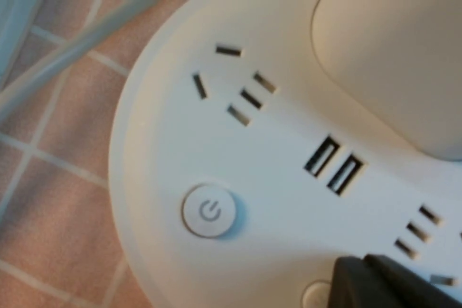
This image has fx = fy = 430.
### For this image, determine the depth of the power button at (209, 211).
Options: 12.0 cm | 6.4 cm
12.0 cm

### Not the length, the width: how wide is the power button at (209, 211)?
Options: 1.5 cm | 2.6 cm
1.5 cm

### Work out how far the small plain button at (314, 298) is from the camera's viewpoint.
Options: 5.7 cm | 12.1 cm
12.1 cm

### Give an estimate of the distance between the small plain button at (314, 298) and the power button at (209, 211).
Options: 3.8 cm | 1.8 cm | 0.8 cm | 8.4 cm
3.8 cm

